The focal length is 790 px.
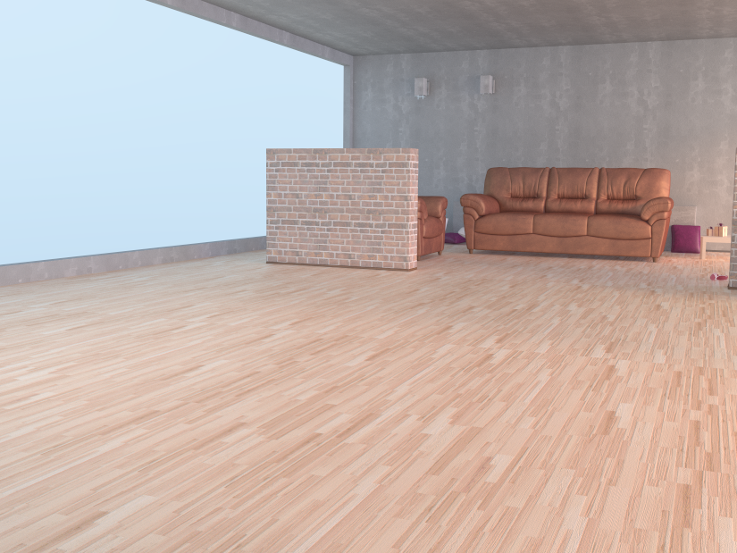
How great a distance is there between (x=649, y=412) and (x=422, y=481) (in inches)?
40.1

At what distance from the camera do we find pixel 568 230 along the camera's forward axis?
8.12m

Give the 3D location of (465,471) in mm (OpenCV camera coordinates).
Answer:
(259, 518, 2108)

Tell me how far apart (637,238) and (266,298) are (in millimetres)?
4339

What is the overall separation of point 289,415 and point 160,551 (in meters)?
0.97

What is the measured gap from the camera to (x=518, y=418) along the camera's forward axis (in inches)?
102

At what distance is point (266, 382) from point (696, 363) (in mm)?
1841

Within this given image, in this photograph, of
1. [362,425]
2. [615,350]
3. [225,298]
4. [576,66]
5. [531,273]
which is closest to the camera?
[362,425]

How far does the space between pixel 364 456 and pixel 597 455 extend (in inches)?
26.0

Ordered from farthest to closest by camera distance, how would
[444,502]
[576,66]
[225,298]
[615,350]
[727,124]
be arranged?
1. [576,66]
2. [727,124]
3. [225,298]
4. [615,350]
5. [444,502]

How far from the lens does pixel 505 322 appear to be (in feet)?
14.3

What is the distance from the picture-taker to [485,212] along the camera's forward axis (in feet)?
27.8

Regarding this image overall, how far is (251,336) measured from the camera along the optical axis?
12.9ft

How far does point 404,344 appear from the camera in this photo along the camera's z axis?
3.75m

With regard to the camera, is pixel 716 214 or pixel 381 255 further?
pixel 716 214

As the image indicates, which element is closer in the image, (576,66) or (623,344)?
(623,344)

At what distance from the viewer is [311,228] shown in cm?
718

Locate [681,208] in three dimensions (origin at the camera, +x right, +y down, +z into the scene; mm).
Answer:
(3664, -795, 9127)

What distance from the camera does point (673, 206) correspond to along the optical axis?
834cm

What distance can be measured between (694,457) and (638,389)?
76 centimetres

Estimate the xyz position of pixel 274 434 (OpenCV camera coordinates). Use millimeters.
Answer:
(-282, 477, 2414)

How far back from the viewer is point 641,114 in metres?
9.35
